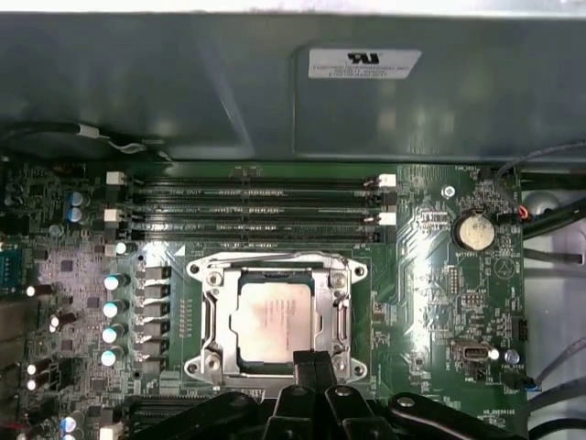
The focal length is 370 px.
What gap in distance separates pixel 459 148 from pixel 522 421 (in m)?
0.152

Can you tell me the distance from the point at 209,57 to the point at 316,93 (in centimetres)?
3.9

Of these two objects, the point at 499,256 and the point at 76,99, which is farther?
the point at 499,256

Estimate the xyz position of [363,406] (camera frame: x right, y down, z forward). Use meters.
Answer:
(0.020, 0.051, 0.102)

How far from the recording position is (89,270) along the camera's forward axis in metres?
0.208

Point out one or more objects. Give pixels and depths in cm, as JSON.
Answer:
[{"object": "cpu", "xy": [276, 320], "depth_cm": 19.9}, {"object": "green motherboard", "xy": [439, 302], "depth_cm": 20.7}]

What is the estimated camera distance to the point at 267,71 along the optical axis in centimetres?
10.9

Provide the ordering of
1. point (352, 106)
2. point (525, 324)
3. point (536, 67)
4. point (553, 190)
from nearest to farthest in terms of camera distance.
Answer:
point (536, 67), point (352, 106), point (525, 324), point (553, 190)

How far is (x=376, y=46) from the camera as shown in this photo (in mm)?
94

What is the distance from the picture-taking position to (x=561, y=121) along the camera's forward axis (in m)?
0.146

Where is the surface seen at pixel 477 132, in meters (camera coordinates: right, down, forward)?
(0.084, -0.041, 0.162)

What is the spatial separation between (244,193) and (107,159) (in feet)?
0.272

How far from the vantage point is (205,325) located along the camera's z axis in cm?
20.1

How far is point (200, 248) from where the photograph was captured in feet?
0.685

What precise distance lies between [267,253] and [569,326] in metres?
0.190

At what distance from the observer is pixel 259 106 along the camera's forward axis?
0.451ft

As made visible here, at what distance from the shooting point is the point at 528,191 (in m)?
0.230

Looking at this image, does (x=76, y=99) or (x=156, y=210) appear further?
(x=156, y=210)
